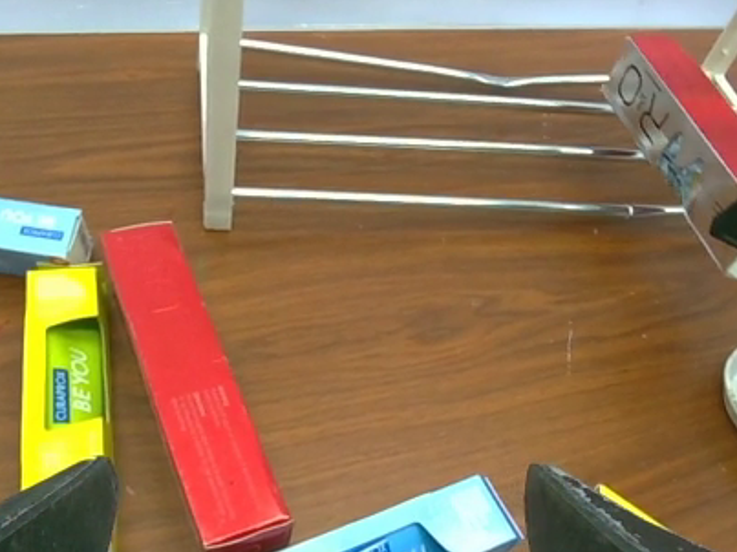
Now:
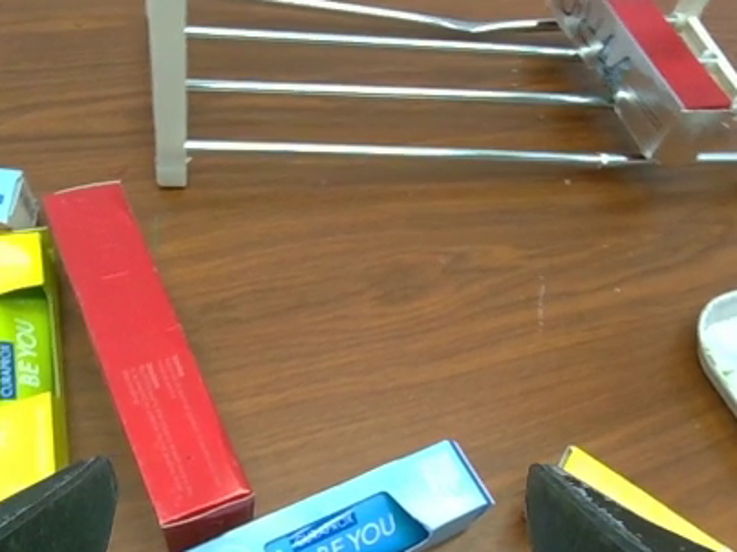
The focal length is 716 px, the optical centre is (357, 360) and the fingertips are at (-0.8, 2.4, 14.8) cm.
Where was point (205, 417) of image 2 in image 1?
[248, 445]
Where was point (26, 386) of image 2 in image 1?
[79, 411]
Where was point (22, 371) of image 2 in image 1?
[75, 397]
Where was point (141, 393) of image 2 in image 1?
[188, 421]
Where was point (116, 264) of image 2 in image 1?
[166, 298]
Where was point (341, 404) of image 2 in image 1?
[375, 439]
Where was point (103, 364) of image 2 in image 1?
[153, 392]
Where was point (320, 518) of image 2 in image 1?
[355, 546]
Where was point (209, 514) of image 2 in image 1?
[250, 538]
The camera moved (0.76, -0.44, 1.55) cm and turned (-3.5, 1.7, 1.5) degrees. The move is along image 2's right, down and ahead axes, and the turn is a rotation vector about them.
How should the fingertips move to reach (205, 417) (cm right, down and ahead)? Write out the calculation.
In image 1: (248, 445)
Lens distortion: small
Without the rotation = (248, 445) rotated by (3.5, -1.7, -1.5) degrees = (229, 404)
Shift in x = 229 - 205 = 24 px
Pixels from centre = 229 - 357 = -128 px
Depth = (focal length × move right - pixels from centre × move ahead) / shift = (716 × 0.76 - (-128) × 1.55) / 24 = (544.16 - (-198.4)) / 24 = 742.56 / 24 = 30.9 cm
Right of the camera = (x - centre x) × depth / focal length = (205 - 357) × 30.9 / 716 = -6.6 cm
Down from the camera = (y - centre y) × depth / focal length = (417 - 360) × 30.9 / 716 = 2.5 cm
From the fingertips = (right, down, depth) - fingertips = (-6.6, 2.5, 30.9) - (-0.8, 2.4, 14.8) = (-5.8, 0.1, 16.1) cm
Between the fingers? no
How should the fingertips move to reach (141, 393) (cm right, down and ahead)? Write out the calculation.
In image 1: (188, 421)
Lens distortion: small
Without the rotation = (188, 421) rotated by (3.5, -1.7, -1.5) degrees = (167, 382)
Shift in x = 167 - 141 = 26 px
Pixels from centre = 167 - 357 = -190 px
Depth = (focal length × move right - pixels from centre × move ahead) / shift = (716 × 0.76 - (-190) × 1.55) / 26 = (544.16 - (-294.5)) / 26 = 838.66 / 26 = 32.3 cm
Right of the camera = (x - centre x) × depth / focal length = (141 - 357) × 32.3 / 716 = -9.7 cm
Down from the camera = (y - centre y) × depth / focal length = (393 - 360) × 32.3 / 716 = 1.5 cm
From the fingertips = (right, down, depth) - fingertips = (-9.7, 1.5, 32.3) - (-0.8, 2.4, 14.8) = (-8.9, -0.9, 17.5) cm
Between the fingers? no
